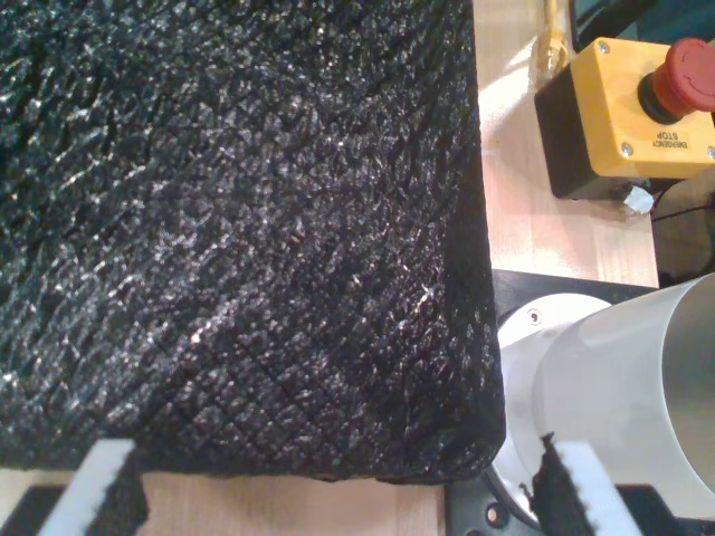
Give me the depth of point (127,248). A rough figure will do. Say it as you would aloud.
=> twenty-one centimetres
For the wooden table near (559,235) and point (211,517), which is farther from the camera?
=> the wooden table near (559,235)
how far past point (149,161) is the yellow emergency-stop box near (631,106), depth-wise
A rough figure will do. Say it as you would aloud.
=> twelve centimetres
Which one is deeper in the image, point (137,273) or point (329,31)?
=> point (329,31)
